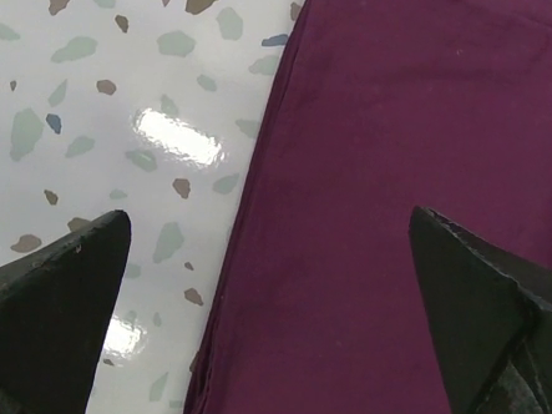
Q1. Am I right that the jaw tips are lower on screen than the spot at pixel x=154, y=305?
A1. no

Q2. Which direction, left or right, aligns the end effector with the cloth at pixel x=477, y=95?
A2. right

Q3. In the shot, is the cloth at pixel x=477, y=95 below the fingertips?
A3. no

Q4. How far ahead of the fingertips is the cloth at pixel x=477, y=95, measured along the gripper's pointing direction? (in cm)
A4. 11.8

